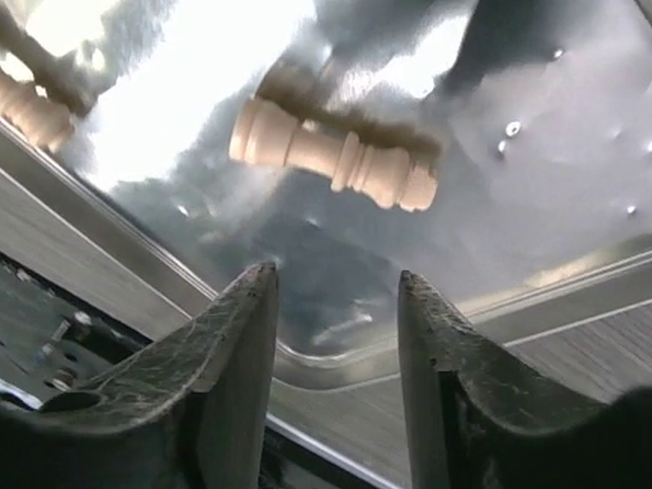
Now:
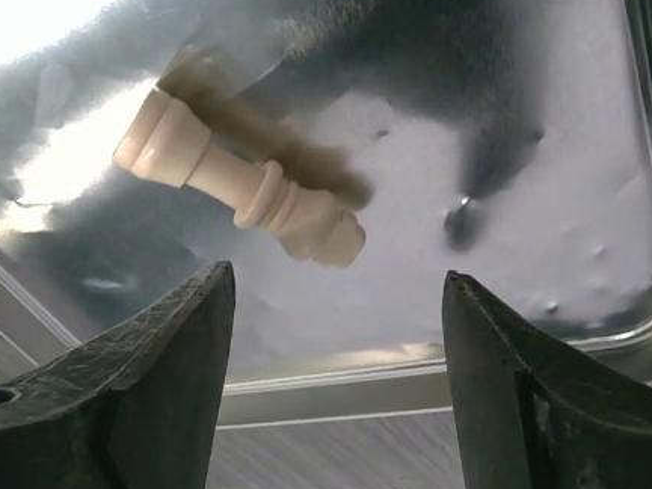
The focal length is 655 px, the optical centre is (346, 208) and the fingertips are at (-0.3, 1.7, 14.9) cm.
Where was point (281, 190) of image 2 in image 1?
[359, 154]
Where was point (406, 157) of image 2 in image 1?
[453, 105]
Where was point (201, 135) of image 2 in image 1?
[289, 123]
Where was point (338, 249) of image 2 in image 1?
[417, 194]
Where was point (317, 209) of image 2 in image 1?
[392, 163]
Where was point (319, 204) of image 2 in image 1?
[392, 159]
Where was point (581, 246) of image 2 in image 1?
[635, 148]
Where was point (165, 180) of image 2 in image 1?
[270, 163]
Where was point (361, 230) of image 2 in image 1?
[431, 174]
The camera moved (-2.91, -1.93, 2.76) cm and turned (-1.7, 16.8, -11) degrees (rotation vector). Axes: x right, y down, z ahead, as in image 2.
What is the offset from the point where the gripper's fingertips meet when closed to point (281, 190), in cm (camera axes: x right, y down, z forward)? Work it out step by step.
In image 1: (359, 154)
Lens distortion: small
With the camera's turn undone = (359, 154) rotated by (1.7, -16.8, 11) degrees = (176, 117)
Parallax in x = 176 - 281 = -105 px
Pixels from centre = 176 - 346 = -170 px
Depth = (focal length · move right - pixels from centre · move ahead) / parallax = (655 · (-2.91) - (-170) · 2.76) / (-105) = (-1906.05 - (-469.2)) / (-105) = -1436.85 / (-105) = 13.7 cm
Right of the camera = (x - centre x) · depth / focal length = (281 - 346) · 13.7 / 655 = -1.4 cm
Down from the camera = (y - centre y) · depth / focal length = (190 - 208) · 13.7 / 655 = -0.4 cm
From the fingertips = (right, down, depth) - fingertips = (-1.4, -0.4, 13.7) - (-0.3, 1.7, 14.9) = (-1.1, -2.1, -1.2) cm
Between the fingers? no
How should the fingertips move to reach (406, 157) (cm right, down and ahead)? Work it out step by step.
In image 1: (453, 105)
Lens distortion: small
With the camera's turn undone = (453, 105) rotated by (1.7, -16.8, 11) degrees = (280, 90)
Parallax in x = 280 - 406 = -126 px
Pixels from centre = 280 - 346 = -66 px
Depth = (focal length · move right - pixels from centre · move ahead) / parallax = (655 · (-2.91) - (-66) · 2.76) / (-126) = (-1906.05 - (-182.16)) / (-126) = -1723.89 / (-126) = 13.7 cm
Right of the camera = (x - centre x) · depth / focal length = (406 - 346) · 13.7 / 655 = 1.3 cm
Down from the camera = (y - centre y) · depth / focal length = (157 - 208) · 13.7 / 655 = -1.1 cm
From the fingertips = (right, down, depth) - fingertips = (1.3, -1.1, 13.7) - (-0.3, 1.7, 14.9) = (1.6, -2.8, -1.2) cm
Between the fingers? no
